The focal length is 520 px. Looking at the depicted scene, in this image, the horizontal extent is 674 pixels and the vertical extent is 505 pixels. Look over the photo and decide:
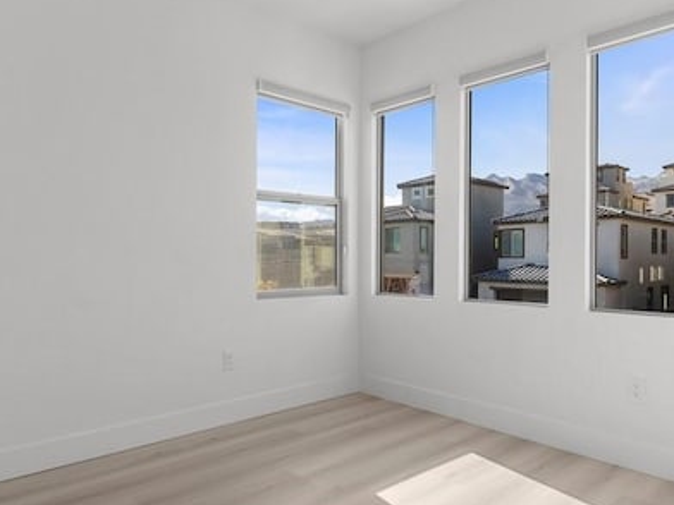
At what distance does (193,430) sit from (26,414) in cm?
105

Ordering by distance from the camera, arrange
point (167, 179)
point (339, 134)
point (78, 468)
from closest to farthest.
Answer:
1. point (78, 468)
2. point (167, 179)
3. point (339, 134)

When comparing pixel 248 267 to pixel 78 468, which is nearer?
pixel 78 468

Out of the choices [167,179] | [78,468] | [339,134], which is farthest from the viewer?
[339,134]

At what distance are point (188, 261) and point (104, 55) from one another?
4.34 feet

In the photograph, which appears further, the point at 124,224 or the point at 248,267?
the point at 248,267

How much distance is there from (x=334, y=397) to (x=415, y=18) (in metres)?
3.00

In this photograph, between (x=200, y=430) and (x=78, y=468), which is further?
(x=200, y=430)

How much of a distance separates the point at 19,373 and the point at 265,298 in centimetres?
171

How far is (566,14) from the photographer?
10.8ft

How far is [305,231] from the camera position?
4.18 metres

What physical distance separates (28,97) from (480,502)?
3.03 metres

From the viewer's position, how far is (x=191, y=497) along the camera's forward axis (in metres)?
2.41

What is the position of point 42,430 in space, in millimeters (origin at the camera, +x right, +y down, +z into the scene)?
(-1590, 958, 2651)

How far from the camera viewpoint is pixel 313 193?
4.22 meters

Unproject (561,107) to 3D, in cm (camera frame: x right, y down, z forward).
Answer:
(134, -88, 330)

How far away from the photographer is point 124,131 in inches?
118

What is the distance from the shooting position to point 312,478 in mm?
2686

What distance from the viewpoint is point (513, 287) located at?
3591 millimetres

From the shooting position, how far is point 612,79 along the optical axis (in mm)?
3159

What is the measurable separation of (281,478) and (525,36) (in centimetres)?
305

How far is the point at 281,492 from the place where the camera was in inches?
98.7

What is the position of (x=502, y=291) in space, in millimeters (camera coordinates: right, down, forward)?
(1105, 264, 3645)
